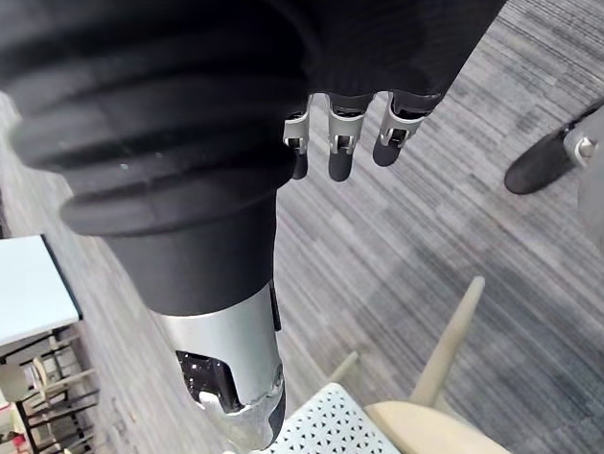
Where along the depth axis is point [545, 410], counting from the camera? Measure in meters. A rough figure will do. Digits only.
0.54

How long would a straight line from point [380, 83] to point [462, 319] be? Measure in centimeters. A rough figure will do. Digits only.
47

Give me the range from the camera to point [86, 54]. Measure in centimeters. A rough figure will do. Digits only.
4

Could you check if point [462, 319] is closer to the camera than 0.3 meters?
Nope

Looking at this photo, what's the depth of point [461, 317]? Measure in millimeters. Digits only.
459

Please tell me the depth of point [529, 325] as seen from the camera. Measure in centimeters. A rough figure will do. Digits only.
55

